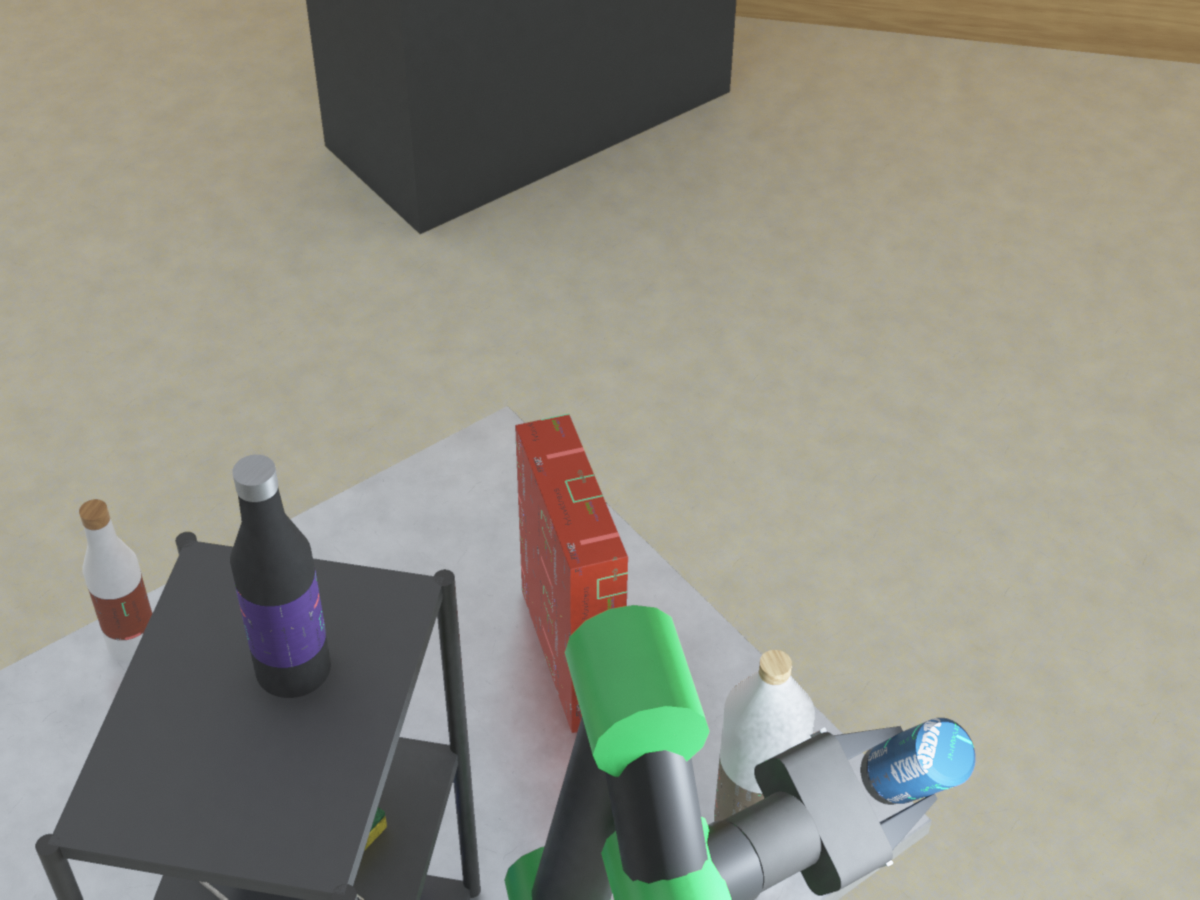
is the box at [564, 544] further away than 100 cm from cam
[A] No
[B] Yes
[B]

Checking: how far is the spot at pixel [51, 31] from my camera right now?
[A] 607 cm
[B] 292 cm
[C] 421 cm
[C]

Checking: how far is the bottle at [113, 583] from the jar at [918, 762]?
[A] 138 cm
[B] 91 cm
[B]

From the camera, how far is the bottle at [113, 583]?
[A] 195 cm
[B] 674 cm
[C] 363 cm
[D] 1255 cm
[A]

